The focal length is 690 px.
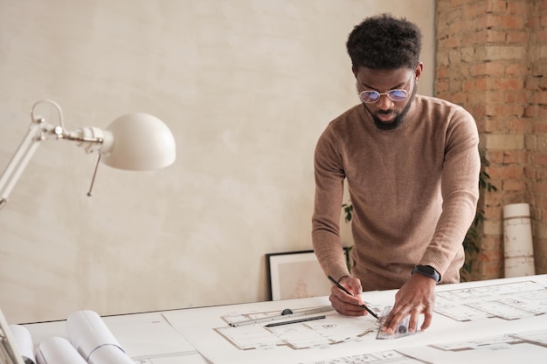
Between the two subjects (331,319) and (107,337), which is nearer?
(107,337)

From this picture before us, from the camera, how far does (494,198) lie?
14.1 ft

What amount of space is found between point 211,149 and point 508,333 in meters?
2.56

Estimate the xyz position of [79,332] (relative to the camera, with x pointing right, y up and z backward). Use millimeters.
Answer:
(-461, -357, -1631)

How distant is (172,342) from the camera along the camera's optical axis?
1.79m

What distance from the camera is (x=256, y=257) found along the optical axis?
4301 mm

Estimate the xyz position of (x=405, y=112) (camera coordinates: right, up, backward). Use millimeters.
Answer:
(468, 247, -2428)

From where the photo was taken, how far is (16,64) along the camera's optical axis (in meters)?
3.68

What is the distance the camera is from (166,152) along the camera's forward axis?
1.22 m

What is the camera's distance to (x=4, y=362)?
1220mm

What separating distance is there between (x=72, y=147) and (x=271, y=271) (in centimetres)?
142

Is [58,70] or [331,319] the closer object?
[331,319]

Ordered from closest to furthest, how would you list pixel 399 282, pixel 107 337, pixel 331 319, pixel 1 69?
pixel 107 337 → pixel 331 319 → pixel 399 282 → pixel 1 69

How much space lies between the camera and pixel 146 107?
13.0 feet

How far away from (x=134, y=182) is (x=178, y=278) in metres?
0.65

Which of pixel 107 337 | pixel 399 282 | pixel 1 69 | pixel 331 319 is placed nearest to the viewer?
pixel 107 337

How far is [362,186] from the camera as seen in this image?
250 centimetres

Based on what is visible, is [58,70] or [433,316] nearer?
[433,316]

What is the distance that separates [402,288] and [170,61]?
2.46 meters

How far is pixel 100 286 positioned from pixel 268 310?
2.10m

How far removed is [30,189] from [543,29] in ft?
10.4

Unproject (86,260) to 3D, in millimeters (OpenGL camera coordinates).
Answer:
(-1062, -448, -3912)

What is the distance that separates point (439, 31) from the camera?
461cm
